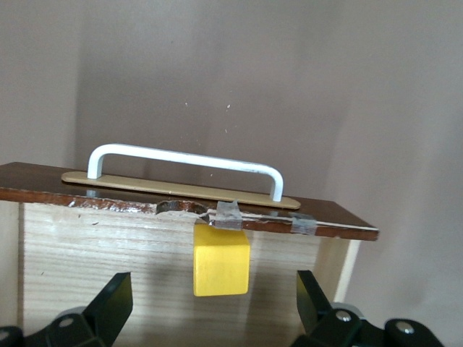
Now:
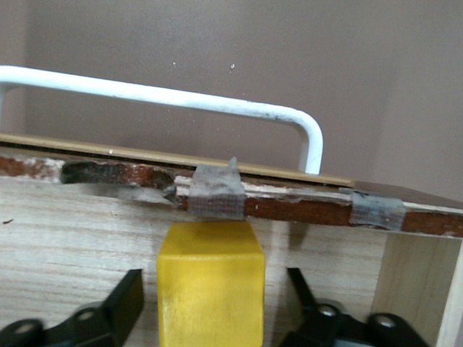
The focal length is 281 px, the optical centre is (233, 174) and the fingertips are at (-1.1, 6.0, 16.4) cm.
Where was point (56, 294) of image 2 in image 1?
[123, 266]
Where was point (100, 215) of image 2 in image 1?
[150, 220]
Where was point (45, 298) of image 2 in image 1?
[117, 269]
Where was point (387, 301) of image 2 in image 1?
[320, 268]
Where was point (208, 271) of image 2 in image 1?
[220, 254]
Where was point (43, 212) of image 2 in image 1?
[116, 218]
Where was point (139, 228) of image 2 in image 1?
[174, 227]
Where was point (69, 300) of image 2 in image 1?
[131, 269]
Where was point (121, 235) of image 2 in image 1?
[163, 231]
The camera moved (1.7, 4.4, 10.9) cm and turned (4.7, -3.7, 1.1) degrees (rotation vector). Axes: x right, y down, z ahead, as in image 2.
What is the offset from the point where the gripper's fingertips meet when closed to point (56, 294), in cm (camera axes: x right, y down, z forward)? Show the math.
Same point in image 1: (123, 266)
Lens distortion: small
Without the rotation = (123, 266) rotated by (-4.7, 3.7, -1.1) degrees = (142, 292)
Parallax in x = 142 - 56 = 86 px
Pixels from centre = 142 - 233 = -91 px
Depth = (focal length * move right - pixels from centre * move ahead) / parallax = (281 * 1.7 - (-91) * 10.9) / 86 = (477.7 - (-991.9)) / 86 = 1469.6 / 86 = 17.1 cm
Right of the camera ~ -10.9 cm
Down from the camera ~ 7.4 cm
Offset = (right, down, depth) - fingertips = (-10.9, 7.4, 17.1) - (-1.1, 6.0, 16.4) = (-9.8, 1.4, 0.7) cm
Between the fingers? no
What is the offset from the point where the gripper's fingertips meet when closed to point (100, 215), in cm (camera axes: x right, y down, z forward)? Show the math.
Same point in image 1: (150, 220)
Lens distortion: small
Without the rotation = (150, 220) rotated by (-4.7, 3.7, -1.1) degrees = (169, 244)
Parallax in x = 169 - 100 = 69 px
Pixels from centre = 169 - 233 = -64 px
Depth = (focal length * move right - pixels from centre * move ahead) / parallax = (281 * 1.7 - (-64) * 10.9) / 69 = (477.7 - (-697.6)) / 69 = 1175.3 / 69 = 17.0 cm
Right of the camera = (x - centre x) * depth / focal length = (100 - 233) * 17.0 / 281 = -8.0 cm
Down from the camera = (y - centre y) * depth / focal length = (215 - 174) * 17.0 / 281 = 2.5 cm
Offset = (right, down, depth) - fingertips = (-8.0, 2.5, 17.0) - (-1.1, 6.0, 16.4) = (-6.9, -3.5, 0.6) cm
Between the fingers? no
